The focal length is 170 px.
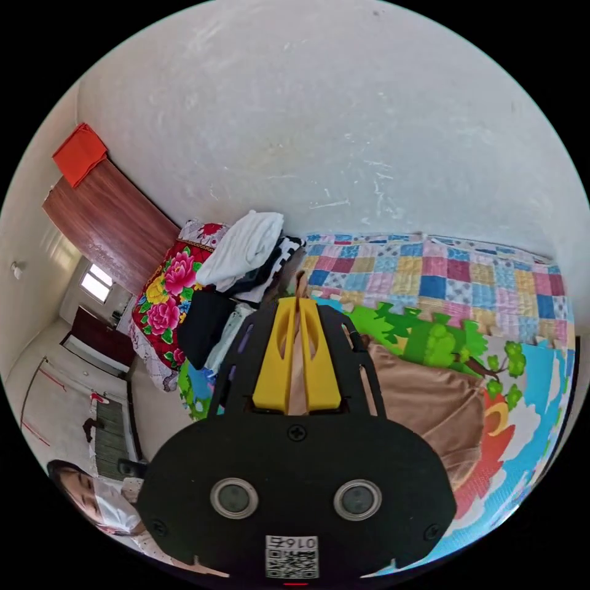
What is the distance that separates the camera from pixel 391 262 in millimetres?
645

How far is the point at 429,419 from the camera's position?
1.007 ft

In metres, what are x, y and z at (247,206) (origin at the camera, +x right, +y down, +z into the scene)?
(-0.318, -0.616, 1.010)

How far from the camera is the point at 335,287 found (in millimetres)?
742

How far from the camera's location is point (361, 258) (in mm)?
755

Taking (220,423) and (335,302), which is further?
(335,302)

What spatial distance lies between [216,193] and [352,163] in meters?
0.941

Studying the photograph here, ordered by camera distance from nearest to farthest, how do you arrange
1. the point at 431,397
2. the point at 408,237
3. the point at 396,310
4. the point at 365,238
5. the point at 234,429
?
the point at 234,429, the point at 431,397, the point at 396,310, the point at 408,237, the point at 365,238

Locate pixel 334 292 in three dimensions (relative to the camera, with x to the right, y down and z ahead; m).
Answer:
(0.163, -0.032, 0.725)

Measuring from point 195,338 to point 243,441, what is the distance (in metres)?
0.840

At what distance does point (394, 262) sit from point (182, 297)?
1338 millimetres

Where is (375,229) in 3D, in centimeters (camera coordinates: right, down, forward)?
(38.5, -34.6, 75.4)

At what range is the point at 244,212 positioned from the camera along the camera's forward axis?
1092 millimetres

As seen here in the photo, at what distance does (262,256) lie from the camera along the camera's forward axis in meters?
0.719

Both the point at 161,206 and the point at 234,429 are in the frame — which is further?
the point at 161,206

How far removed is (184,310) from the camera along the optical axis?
3.521 ft

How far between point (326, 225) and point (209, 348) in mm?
848

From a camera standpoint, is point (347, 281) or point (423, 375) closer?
point (423, 375)

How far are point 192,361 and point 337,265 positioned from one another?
82.2 centimetres

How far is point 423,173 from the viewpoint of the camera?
403 mm

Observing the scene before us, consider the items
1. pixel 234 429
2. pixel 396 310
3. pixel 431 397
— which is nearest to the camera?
pixel 234 429

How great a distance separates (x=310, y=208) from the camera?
0.833 m

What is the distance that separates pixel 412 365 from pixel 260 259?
678 millimetres
